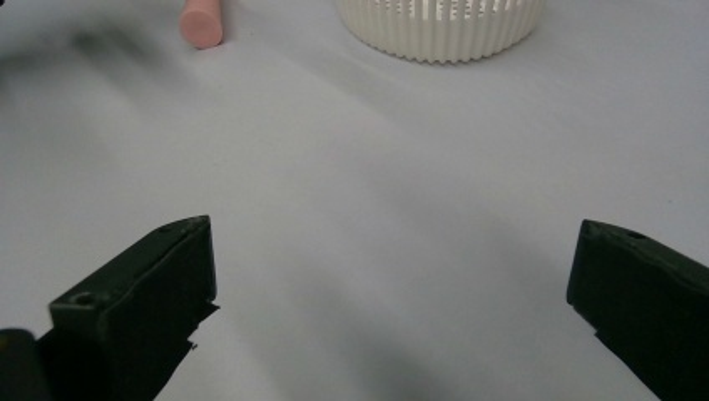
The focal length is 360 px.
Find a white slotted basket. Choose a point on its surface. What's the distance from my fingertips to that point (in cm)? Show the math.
Where the fingertips would meet: at (382, 221), depth ≈ 11.2 cm
White slotted basket: at (442, 30), depth ≈ 21.1 cm
Ahead = object depth - fingertip depth = 21.1 - 11.2 = 9.9 cm
Right of the fingertips ≈ 4.3 cm
Down from the fingertips ≈ -10.5 cm
Total distance = √(ahead² + right² + down²) = √(9.9² + 4.3² + (-10.5)²) = 15.1 cm
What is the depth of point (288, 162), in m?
0.202
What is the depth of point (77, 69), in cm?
29.5
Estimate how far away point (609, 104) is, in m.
0.194
